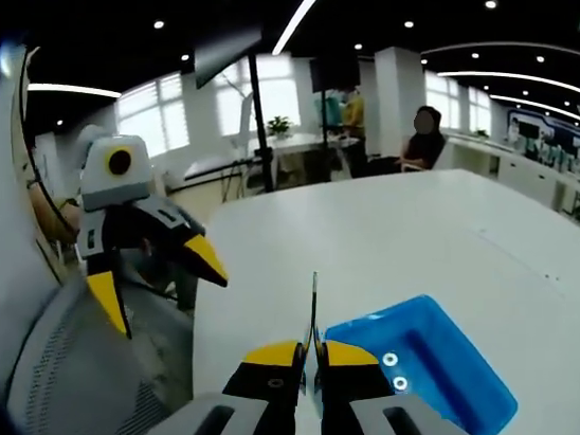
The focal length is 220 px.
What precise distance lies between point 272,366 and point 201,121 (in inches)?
172.21

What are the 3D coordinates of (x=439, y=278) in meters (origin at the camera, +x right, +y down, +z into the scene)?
(0.231, 0.092, 0.280)

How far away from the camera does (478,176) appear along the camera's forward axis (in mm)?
776

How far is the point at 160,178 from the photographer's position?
369.9 cm

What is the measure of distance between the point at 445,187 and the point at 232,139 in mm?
3888

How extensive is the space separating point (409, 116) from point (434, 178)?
135.49 inches

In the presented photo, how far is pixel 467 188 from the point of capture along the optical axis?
62.9 centimetres

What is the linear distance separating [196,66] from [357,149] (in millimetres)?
2000

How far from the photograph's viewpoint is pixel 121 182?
159 millimetres

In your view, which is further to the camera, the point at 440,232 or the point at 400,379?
the point at 440,232

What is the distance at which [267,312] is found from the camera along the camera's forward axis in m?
0.278

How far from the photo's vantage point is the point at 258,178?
2.283 metres

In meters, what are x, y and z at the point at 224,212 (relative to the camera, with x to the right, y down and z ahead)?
(-0.191, -0.017, 0.635)

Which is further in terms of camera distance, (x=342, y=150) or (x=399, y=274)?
(x=342, y=150)

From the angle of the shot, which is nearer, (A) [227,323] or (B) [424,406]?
(B) [424,406]

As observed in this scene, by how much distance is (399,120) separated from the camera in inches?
131.09

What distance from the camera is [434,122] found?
1467 millimetres
